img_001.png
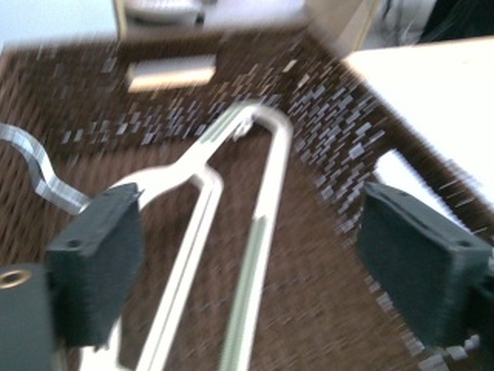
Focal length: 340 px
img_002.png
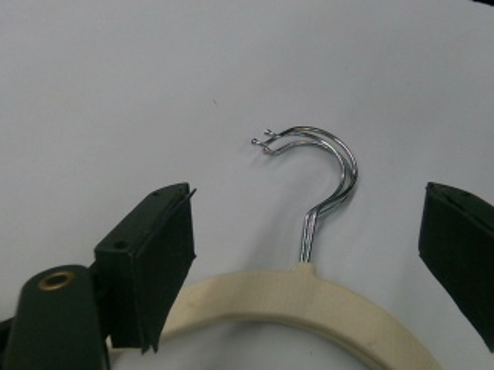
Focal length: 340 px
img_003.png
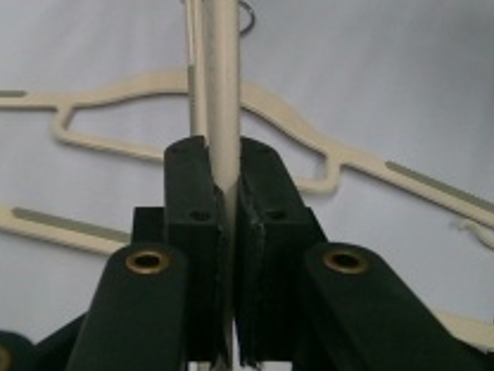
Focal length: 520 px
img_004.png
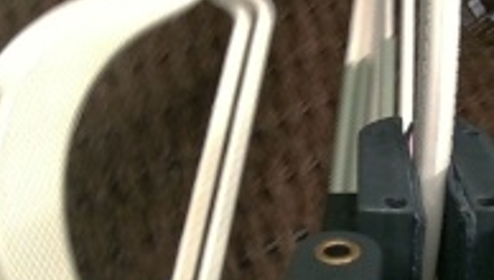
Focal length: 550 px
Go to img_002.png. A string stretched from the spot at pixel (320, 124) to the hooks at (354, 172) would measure 4 cm.
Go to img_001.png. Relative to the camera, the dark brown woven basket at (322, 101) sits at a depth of 31 cm.
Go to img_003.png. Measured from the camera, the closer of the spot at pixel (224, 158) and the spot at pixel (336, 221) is the spot at pixel (224, 158).
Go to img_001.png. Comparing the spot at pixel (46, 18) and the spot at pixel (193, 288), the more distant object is the spot at pixel (46, 18).
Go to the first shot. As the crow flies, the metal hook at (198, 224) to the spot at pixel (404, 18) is 206 cm.
